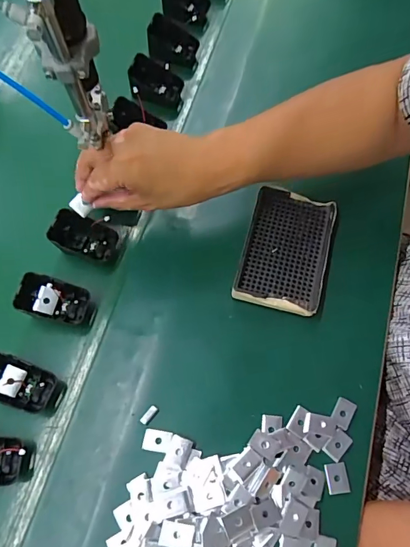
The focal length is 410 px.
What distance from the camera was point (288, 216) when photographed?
0.49 metres

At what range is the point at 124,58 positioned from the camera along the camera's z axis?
5.892 feet

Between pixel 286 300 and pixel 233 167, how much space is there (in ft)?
0.48

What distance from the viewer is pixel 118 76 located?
6.014ft

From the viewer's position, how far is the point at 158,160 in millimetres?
396

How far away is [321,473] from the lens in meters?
0.38

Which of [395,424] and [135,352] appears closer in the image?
[135,352]

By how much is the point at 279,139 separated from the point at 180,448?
1.025 ft

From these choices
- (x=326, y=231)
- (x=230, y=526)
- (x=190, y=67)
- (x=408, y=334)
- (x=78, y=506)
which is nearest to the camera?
(x=230, y=526)

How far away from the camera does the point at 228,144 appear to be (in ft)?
1.35

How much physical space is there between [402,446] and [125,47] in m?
1.78

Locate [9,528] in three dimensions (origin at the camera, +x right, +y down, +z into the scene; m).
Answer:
(-0.184, 0.242, 0.374)

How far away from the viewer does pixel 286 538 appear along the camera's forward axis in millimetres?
349

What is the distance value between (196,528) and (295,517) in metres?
0.09

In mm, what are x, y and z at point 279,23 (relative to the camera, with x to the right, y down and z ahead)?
(127, -408, 734)

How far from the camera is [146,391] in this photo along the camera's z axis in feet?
1.36

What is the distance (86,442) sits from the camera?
400 millimetres

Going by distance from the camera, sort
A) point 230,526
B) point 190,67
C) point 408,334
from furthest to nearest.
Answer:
point 190,67 → point 408,334 → point 230,526

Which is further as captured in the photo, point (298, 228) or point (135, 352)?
point (298, 228)

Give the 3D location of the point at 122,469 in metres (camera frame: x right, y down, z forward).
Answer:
(-0.079, 0.191, 0.384)

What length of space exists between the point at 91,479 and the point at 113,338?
0.14 meters

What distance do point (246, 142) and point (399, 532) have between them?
14.67 inches
